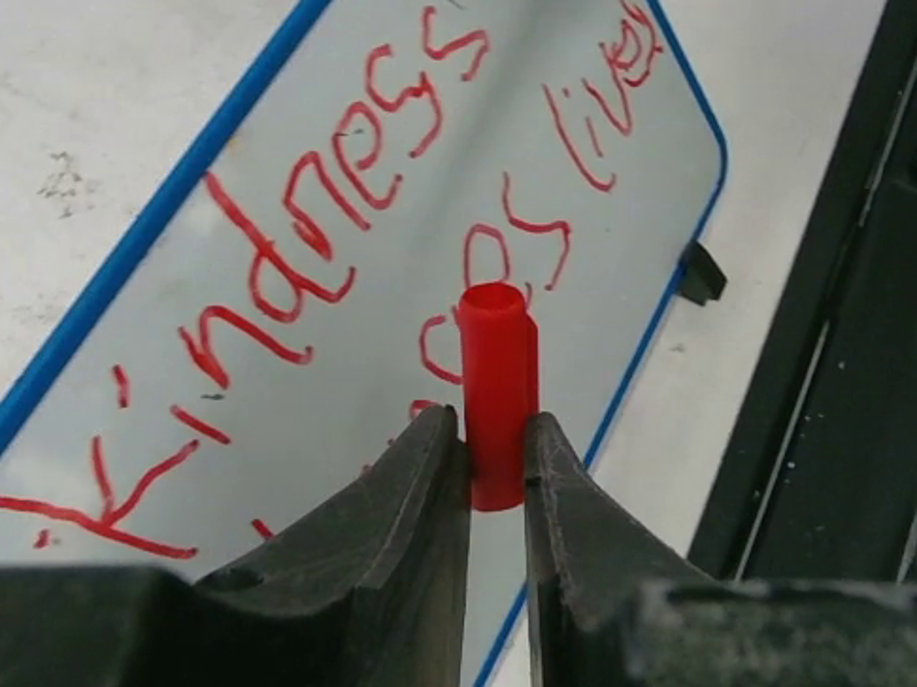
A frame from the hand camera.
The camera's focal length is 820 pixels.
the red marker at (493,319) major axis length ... 4.0 cm
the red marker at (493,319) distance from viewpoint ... 13.2 cm
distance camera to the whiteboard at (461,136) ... 26.8 cm
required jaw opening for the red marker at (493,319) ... 1.2 cm
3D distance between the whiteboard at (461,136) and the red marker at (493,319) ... 15.0 cm
